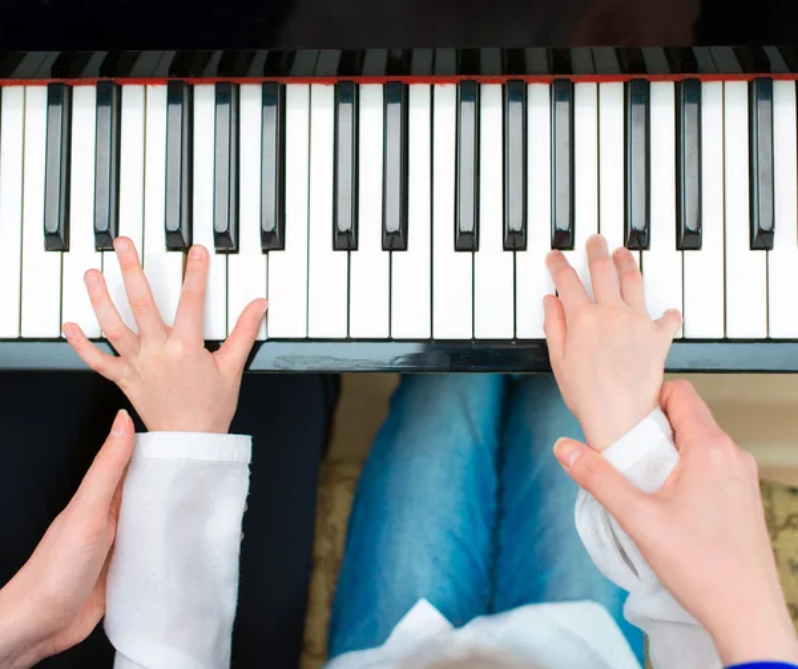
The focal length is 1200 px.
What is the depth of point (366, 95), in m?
0.683
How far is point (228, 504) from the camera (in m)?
0.700
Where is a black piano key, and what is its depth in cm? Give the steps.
Pixel: (761, 162)
Edges: (760, 79), (762, 249)
Size in the image = √((762 - 760)² + (249 - 79)²) = 170 px
True size ≈ 9.6 cm
Distance = focal length × true size / size in the image = 1200 × 9.6 / 170 = 67.8 cm
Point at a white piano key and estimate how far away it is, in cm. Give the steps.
Pixel: (740, 225)
Edges: (732, 81), (748, 337)
Size in the image = √((748 - 732)² + (337 - 81)²) = 256 px
True size ≈ 14.5 cm
Distance = focal length × true size / size in the image = 1200 × 14.5 / 256 = 68.0 cm
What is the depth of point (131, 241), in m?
0.676
